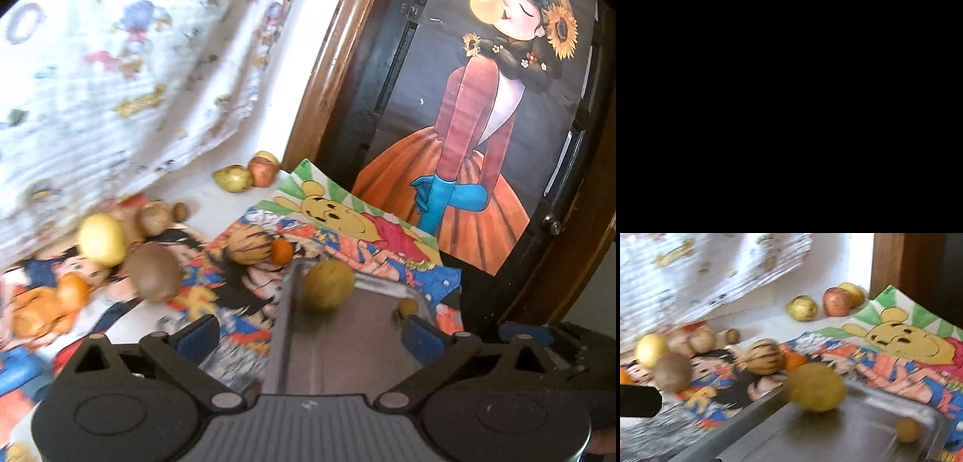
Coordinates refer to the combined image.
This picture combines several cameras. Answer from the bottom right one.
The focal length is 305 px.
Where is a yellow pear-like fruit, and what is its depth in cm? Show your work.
Location: (802, 308)
Endpoints: (792, 299), (813, 319)
Apparent span = sqrt((813 - 792)^2 + (319 - 299)^2) = 29 px
Actual span ≈ 5.6 cm
Depth = focal length * actual span / apparent span = 305 * 5.6 / 29 = 58.9 cm
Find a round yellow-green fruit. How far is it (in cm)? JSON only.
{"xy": [817, 393], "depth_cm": 31.7}
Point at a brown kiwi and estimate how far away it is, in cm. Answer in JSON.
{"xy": [672, 372], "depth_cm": 34.2}
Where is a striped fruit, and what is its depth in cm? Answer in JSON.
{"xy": [763, 357], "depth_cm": 38.0}
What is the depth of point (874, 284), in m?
0.66
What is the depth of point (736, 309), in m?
0.53
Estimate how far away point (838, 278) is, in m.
0.68
